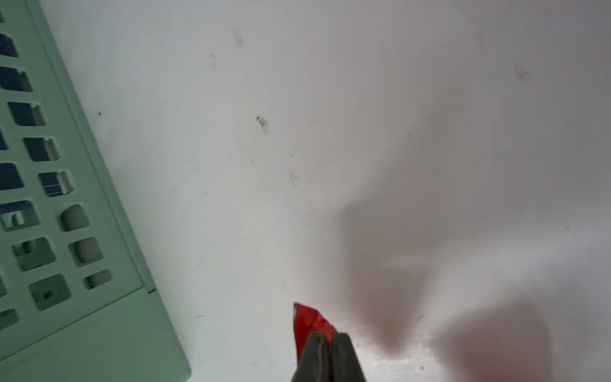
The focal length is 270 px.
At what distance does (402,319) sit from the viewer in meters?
0.12

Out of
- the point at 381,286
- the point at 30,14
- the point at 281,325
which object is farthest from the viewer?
the point at 30,14

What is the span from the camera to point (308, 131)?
11.8cm

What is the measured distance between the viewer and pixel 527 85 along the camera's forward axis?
0.274 ft

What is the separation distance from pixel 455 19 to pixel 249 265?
13.5 centimetres

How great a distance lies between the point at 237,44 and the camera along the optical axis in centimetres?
12.5

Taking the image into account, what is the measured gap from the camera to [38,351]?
0.13m

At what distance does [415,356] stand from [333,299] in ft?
0.14

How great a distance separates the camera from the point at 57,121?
17.1cm

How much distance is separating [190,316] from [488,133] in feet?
0.62

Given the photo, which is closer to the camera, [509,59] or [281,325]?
[509,59]

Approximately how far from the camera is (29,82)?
166 mm

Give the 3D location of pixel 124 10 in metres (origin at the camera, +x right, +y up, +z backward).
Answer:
(-0.097, 0.090, -0.151)

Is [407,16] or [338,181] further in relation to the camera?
[338,181]

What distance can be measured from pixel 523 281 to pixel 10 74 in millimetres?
271

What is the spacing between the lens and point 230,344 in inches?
6.49

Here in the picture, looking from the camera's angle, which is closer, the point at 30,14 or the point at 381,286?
the point at 381,286

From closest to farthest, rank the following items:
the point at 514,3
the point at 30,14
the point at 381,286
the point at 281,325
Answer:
the point at 514,3 < the point at 381,286 < the point at 281,325 < the point at 30,14

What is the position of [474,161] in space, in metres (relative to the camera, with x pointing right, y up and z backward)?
(0.061, 0.010, -0.094)

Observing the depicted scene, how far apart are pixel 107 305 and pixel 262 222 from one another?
0.354 ft

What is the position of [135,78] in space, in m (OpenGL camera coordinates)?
(-0.094, 0.058, -0.156)

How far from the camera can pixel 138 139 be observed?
0.17 metres

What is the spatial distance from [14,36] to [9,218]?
10.1cm
